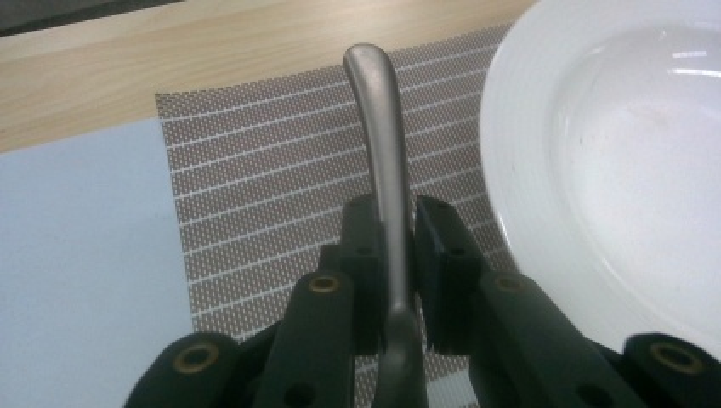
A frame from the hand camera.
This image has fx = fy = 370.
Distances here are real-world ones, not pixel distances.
**Measure the straight-line distance from the point at (145, 204) to the point at (340, 109).**
9.6 cm

**Which is closest to the camera between the point at (104, 293) and the point at (573, 310)?**
the point at (573, 310)

**Camera-to-point at (101, 218) range?**
15.3 cm

**Say the depth of the point at (340, 109).**
17.6 cm

**For the log: distance between the point at (63, 31) and the point at (563, 24)?**
27.0 cm

**Give me the range from the camera to the point at (63, 31).**
21.6 cm

**the depth at the point at (145, 204)?**
15.6 cm

**What's the z-distance of the point at (563, 24) from the camera?**
15.9 cm

